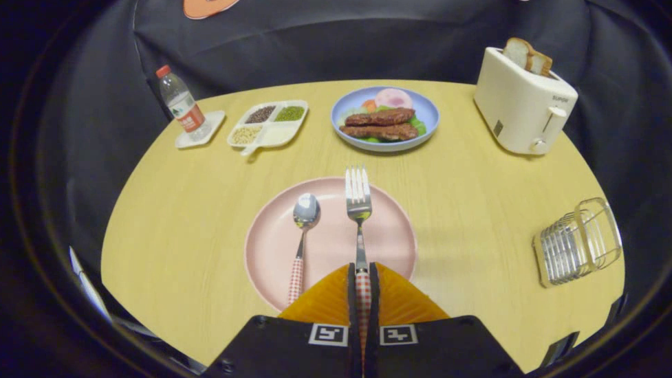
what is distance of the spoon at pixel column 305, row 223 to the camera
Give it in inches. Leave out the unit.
11.1
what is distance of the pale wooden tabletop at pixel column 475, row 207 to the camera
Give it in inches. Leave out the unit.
10.4
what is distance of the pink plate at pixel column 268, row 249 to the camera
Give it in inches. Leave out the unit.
10.4
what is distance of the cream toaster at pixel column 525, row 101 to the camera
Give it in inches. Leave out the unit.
8.5
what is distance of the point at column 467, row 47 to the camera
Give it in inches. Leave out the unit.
17.6
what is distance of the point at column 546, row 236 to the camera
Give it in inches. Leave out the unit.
7.0
